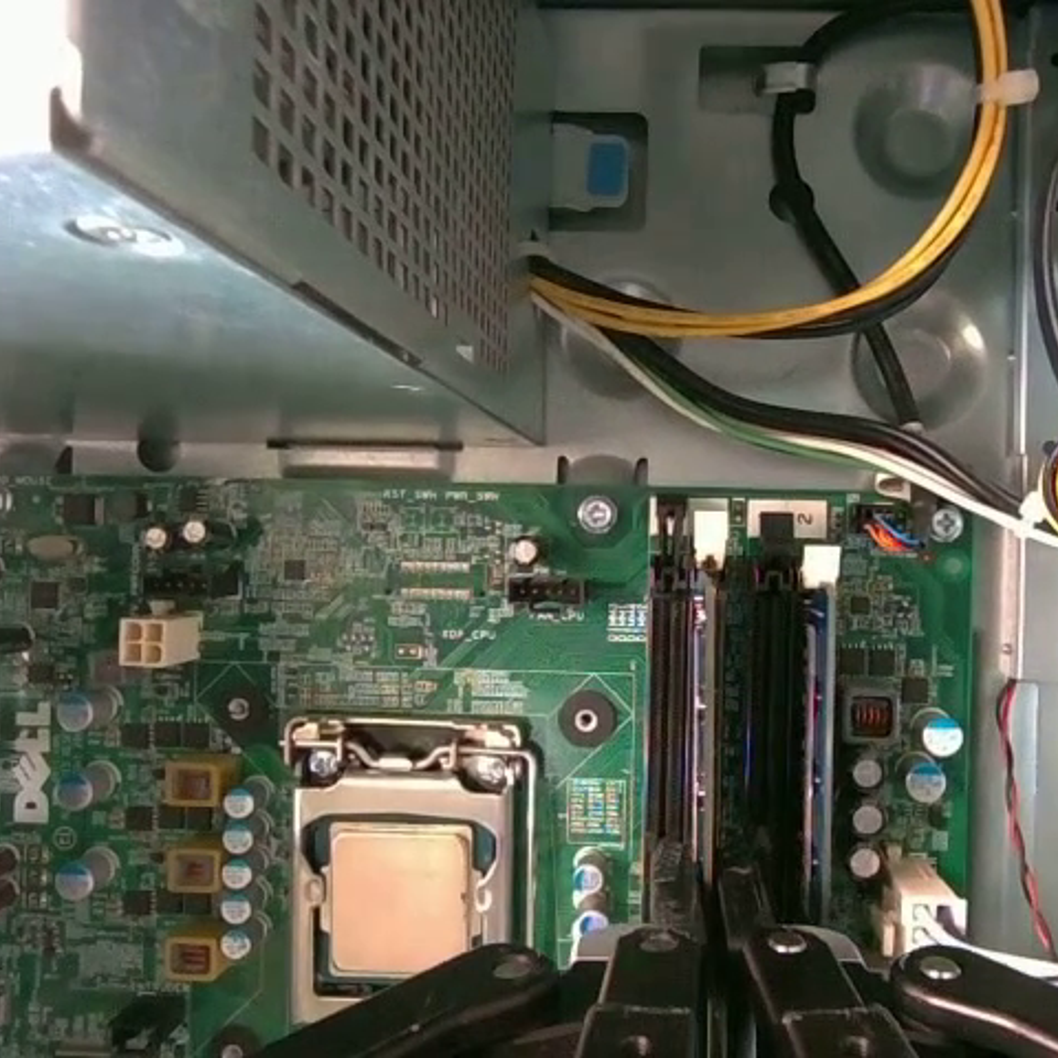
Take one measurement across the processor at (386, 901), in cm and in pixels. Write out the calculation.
Actual span ≈ 3.0 cm
Opposite edges: (330, 898), (473, 907)
Span in pixels = √((473 − 330)² + (907 − 898)²) = 143 px
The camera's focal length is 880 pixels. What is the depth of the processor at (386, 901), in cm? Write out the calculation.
Depth = focal length × actual span / span in pixels = 880 × 3.0 / 143 = 18.5 cm
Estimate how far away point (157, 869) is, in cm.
18.7
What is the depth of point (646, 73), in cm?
19.4
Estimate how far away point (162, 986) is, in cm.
18.7
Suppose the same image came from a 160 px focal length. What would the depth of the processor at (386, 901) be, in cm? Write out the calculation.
Depth = focal length × actual span / span in pixels = 160 × 3.0 / 143 = 3.4 cm
